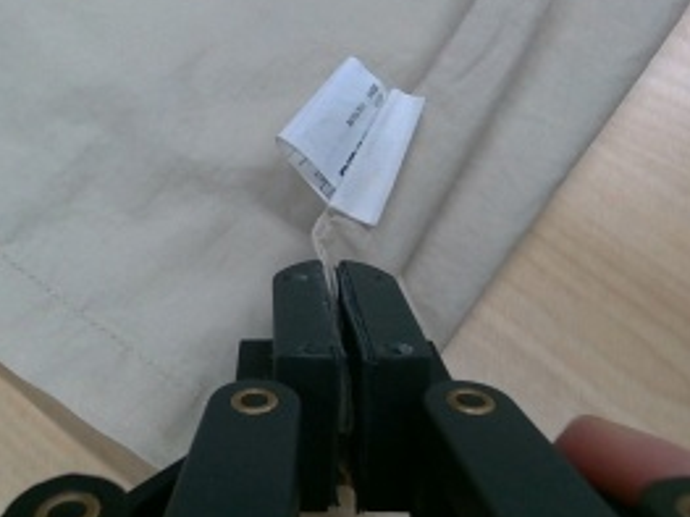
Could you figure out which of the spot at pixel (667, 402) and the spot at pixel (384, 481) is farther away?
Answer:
The spot at pixel (667, 402).
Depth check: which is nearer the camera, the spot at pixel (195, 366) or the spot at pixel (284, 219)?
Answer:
The spot at pixel (195, 366).
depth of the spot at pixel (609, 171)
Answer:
15.1 cm.
